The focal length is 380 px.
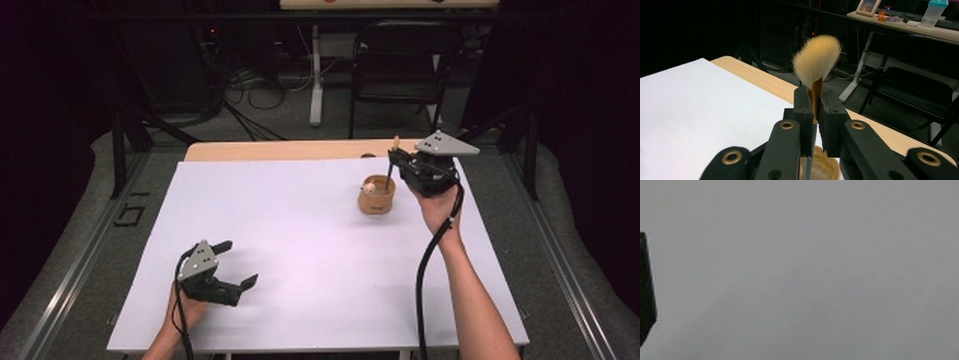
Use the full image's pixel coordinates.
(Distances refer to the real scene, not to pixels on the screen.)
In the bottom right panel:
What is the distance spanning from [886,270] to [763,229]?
6.8 centimetres

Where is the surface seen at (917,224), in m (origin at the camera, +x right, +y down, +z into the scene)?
(0.064, -0.025, 0.203)

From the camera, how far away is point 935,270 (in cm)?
18.2

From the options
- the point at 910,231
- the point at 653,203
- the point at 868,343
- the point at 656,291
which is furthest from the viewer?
the point at 653,203

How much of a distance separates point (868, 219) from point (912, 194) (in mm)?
35

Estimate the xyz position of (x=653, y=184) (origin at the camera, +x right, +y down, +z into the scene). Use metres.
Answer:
(-0.090, -0.053, 0.235)

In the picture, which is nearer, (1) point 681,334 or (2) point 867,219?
(1) point 681,334

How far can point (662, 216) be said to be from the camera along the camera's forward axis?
0.215 metres

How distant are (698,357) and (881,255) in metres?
0.097

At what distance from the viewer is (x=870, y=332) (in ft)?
0.525

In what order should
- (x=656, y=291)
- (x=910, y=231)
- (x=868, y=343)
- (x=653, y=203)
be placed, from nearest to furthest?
(x=868, y=343) < (x=656, y=291) < (x=910, y=231) < (x=653, y=203)

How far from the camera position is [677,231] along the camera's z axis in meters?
0.206

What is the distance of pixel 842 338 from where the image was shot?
159mm

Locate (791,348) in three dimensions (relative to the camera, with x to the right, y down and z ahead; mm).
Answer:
(-3, 32, 157)

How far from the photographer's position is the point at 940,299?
170 mm

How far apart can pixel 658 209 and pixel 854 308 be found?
128mm

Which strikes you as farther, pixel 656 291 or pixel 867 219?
pixel 867 219

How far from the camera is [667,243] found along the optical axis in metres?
0.199

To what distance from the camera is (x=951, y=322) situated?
0.531 feet

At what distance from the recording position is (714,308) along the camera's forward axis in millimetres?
172

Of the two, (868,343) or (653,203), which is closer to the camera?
(868,343)

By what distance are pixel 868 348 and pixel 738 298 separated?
62 mm
